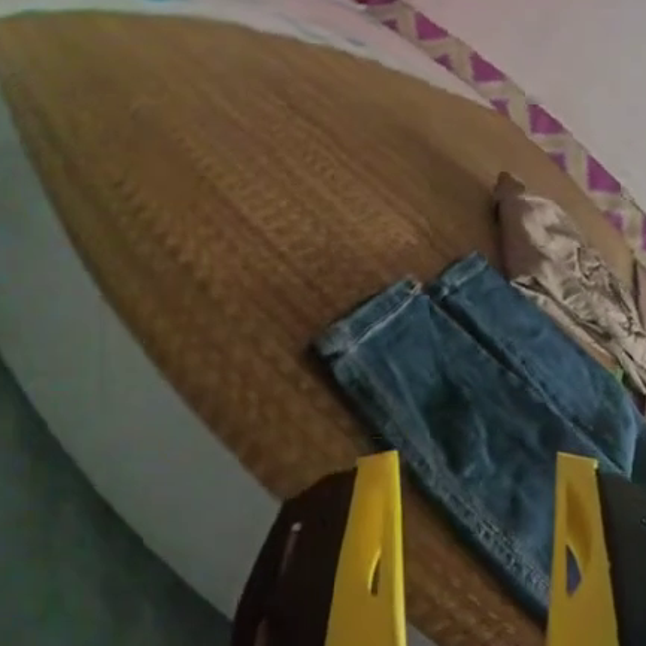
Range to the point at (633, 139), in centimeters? 164.7 cm.
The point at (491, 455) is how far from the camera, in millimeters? 282 mm.
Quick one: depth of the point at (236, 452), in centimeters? 26.7 cm.
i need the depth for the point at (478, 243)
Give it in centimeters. 56.2 cm.
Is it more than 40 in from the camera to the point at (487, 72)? Yep.
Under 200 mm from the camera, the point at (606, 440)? Nope.
